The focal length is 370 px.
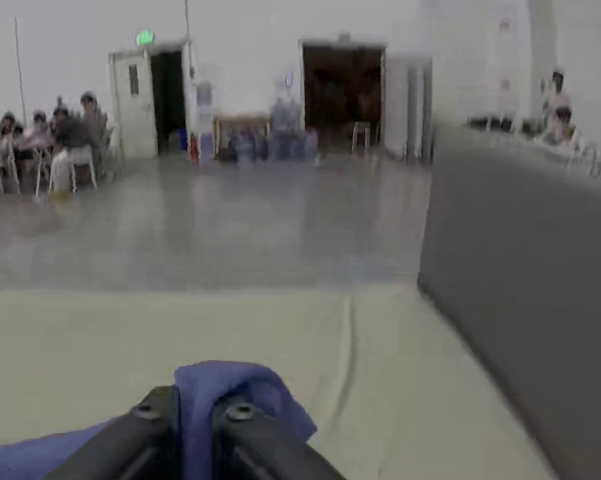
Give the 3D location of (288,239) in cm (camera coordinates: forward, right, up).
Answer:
(305.0, -9.4, 0.2)

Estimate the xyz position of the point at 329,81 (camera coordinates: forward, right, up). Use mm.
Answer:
(6904, 687, 3070)

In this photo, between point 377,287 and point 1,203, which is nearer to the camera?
point 377,287

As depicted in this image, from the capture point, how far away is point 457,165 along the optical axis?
988 mm

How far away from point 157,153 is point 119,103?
48.55 inches

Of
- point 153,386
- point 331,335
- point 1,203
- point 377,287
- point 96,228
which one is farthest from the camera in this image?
point 1,203

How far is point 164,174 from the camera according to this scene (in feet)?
17.321

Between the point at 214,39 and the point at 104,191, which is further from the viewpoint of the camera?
the point at 214,39

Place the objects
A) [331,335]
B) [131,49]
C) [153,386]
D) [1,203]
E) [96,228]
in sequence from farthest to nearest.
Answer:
[131,49] > [1,203] > [96,228] > [331,335] > [153,386]

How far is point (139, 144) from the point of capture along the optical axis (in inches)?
249.82

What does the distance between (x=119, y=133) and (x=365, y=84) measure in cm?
495.5

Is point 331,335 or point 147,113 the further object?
point 147,113

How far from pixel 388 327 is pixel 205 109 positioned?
6.049m

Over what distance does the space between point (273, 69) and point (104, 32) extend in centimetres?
323.3

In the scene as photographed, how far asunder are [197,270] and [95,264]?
2.531 feet

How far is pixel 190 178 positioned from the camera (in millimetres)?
5026

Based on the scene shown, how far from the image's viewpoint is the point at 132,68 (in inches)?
227.51

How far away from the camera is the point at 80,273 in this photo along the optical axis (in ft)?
7.249

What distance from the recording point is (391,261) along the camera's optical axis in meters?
2.725

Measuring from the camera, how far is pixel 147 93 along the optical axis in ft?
19.762

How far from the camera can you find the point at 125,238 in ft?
9.490

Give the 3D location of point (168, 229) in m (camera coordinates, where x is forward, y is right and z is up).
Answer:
(3.122, -1.162, 0.088)

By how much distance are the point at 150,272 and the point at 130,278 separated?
0.147 m
